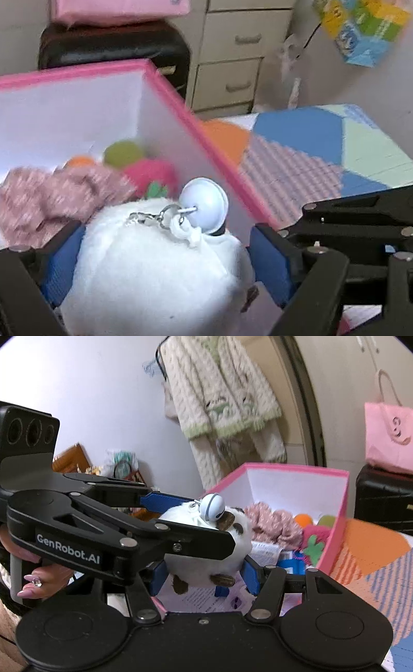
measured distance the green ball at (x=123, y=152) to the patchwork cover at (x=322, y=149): 25.4cm
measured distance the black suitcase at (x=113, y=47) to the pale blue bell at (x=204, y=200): 78.8cm
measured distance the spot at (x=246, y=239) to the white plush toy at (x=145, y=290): 14.0cm
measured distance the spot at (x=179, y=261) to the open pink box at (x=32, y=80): 23.5cm
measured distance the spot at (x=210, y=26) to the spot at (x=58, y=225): 103.7cm
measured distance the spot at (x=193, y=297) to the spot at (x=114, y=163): 24.9cm
